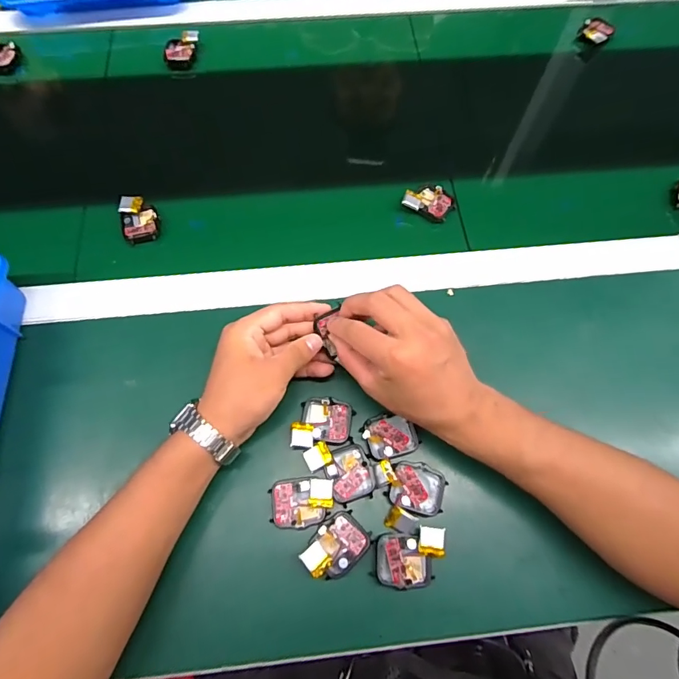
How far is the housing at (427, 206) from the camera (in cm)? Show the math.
Endpoints: (401, 203), (454, 203)
Physical span ≈ 5.9 cm
Span in the image = 454 − 401 = 53 px
Focal length ≈ 440 px
Depth = focal length × physical span ÷ span in the image = 440 × 5.9 ÷ 53 = 49.0 cm
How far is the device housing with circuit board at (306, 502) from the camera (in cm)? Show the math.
Endpoints: (271, 502), (334, 502)
Physical span ≈ 5.2 cm
Span in the image = 334 − 271 = 63 px
Depth = focal length × physical span ÷ span in the image = 440 × 5.2 ÷ 63 = 36.3 cm
